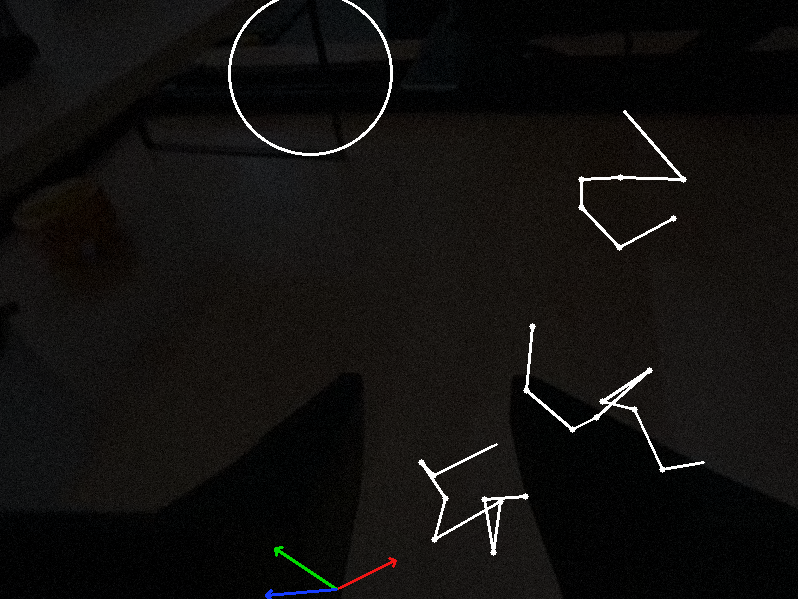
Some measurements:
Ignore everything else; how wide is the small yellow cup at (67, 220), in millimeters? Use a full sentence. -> Measured across, the small yellow cup at (67, 220) comes to 58 mm.
